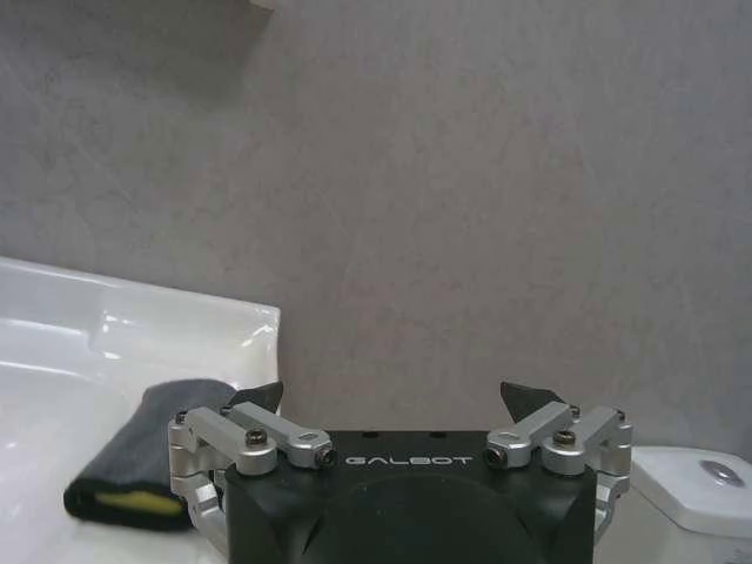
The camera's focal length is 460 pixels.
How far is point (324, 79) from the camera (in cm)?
58.3
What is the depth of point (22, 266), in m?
0.550
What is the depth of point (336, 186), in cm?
62.6
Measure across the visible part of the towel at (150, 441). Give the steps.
Real size ≈ 13.4 cm
Opposite edges: (120, 525), (173, 381)
Size in the image = √((173 − 120)² + (525 − 381)²) = 153 px
